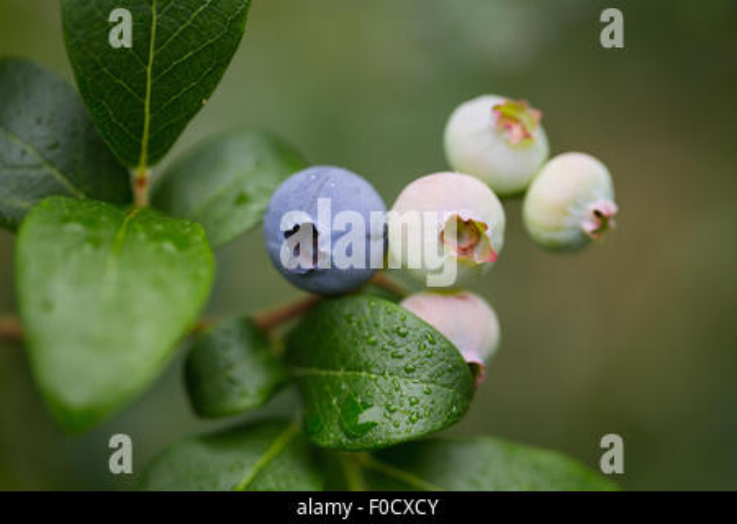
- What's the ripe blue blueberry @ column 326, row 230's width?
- 14 millimeters.
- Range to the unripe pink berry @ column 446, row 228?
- 112 millimeters.
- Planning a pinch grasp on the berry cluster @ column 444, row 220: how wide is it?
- 38 millimeters.
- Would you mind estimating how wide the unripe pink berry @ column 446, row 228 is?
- 13 millimeters.
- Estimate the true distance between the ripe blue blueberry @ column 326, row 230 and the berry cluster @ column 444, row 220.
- 13 millimeters.
